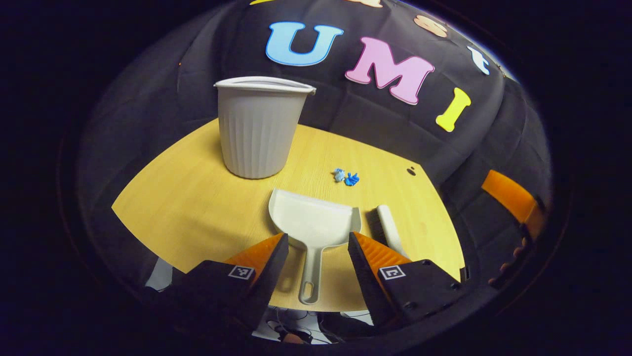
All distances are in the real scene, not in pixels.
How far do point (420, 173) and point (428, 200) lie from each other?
23.7 centimetres

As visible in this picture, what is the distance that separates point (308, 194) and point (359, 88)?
54.0 centimetres

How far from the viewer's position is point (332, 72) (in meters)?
0.502

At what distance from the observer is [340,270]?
0.820 feet

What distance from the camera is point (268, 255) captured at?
0.107 metres

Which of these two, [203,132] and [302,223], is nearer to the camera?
[302,223]

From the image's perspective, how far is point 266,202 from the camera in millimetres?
341

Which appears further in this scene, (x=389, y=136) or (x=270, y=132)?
(x=389, y=136)

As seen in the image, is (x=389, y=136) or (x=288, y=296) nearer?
(x=288, y=296)

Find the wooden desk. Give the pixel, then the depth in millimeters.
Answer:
(197,198), 287 millimeters

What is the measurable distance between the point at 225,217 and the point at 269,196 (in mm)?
118

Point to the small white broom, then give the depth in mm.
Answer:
[390, 227], 302 mm

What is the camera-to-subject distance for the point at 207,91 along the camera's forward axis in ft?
1.790

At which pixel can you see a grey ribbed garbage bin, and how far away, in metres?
[259,126], 0.277 metres

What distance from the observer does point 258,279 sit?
73 millimetres

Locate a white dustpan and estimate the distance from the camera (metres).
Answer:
[312, 225], 0.316 metres

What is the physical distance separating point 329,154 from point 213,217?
18.05 inches

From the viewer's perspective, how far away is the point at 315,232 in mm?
302

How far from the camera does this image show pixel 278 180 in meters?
0.412

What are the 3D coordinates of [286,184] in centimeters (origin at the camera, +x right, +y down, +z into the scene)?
(-7.5, 1.1, 40.6)

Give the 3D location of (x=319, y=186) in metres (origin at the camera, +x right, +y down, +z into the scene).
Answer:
(0.011, 0.016, 0.436)
